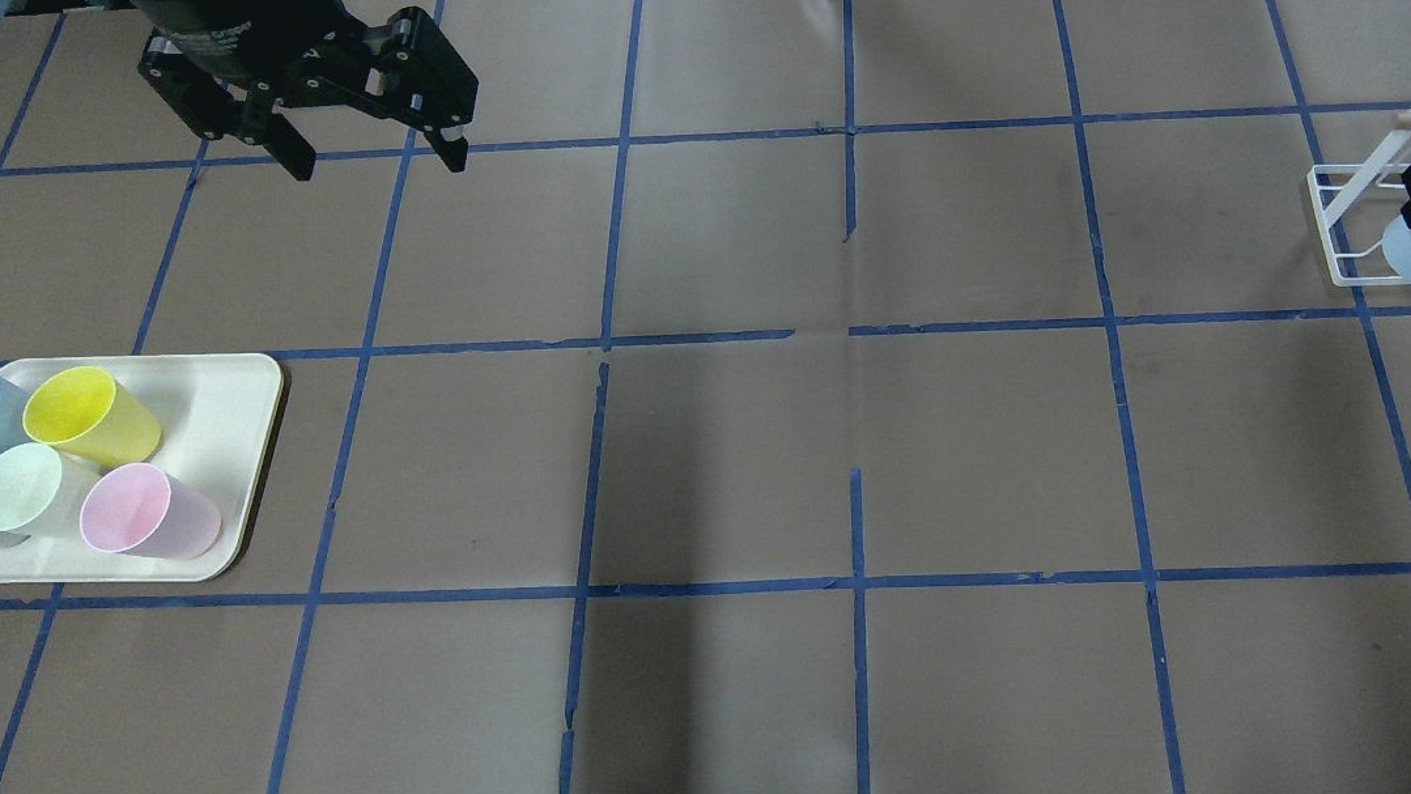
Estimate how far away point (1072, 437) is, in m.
0.829
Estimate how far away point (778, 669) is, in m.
0.760
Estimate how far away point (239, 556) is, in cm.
82.5
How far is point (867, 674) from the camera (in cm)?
75.2
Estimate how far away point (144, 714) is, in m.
0.773
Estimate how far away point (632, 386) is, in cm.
87.1
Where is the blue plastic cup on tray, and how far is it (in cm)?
(9, 432), 81.9 cm
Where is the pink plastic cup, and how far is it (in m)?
(141, 512), 0.808 m
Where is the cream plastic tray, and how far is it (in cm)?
(215, 414), 87.8 cm
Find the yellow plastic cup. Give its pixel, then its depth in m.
(83, 411), 0.843 m
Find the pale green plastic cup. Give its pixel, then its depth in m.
(34, 487), 0.815 m
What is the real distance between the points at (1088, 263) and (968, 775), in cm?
47.9
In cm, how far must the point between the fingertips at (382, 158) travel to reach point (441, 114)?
7.2
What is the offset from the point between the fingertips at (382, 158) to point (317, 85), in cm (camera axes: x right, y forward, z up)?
1.1, -8.7, 1.8
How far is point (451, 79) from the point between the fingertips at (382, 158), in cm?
10.2
